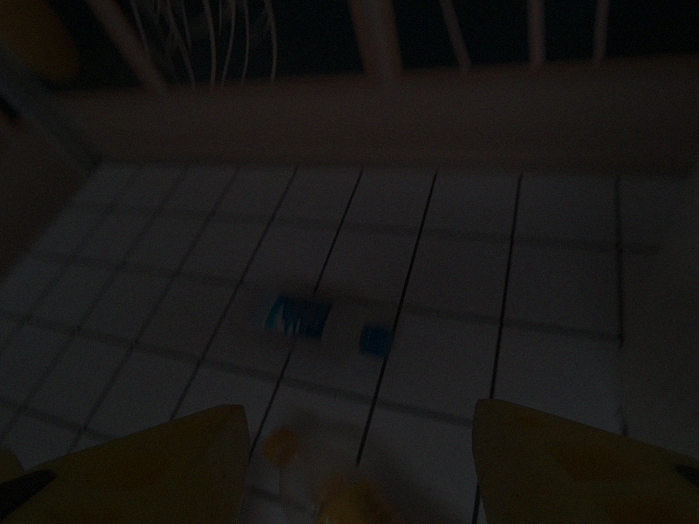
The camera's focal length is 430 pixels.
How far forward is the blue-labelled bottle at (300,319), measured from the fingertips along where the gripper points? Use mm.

268

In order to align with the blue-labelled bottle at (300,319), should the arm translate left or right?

left

